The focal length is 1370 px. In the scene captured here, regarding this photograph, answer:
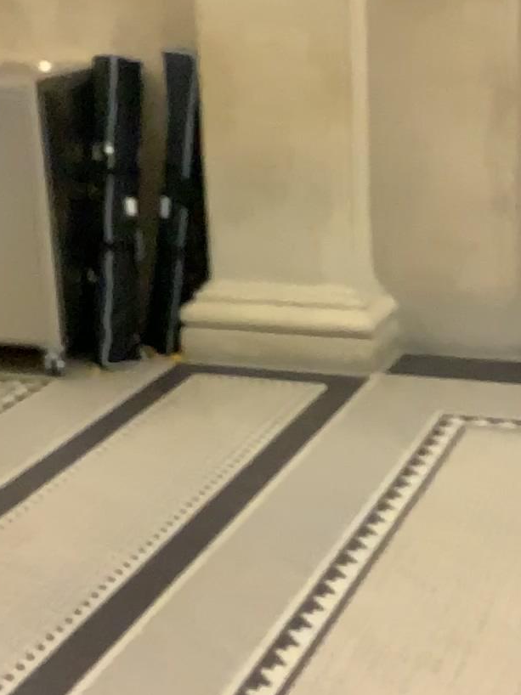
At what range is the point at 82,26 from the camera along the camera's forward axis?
5.00 metres

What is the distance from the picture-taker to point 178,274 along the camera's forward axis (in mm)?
4922

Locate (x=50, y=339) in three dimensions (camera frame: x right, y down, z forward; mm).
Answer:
(-732, -30, 4816)

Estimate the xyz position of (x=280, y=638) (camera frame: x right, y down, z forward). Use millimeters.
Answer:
(43, 621, 2933)

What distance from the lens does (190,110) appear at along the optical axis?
478cm

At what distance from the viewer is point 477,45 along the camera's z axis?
446 centimetres

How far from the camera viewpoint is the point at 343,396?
440cm

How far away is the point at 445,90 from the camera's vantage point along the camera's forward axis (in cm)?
452

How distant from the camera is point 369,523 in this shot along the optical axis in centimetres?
348

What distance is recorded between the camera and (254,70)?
4.54 meters

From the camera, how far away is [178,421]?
13.9 ft
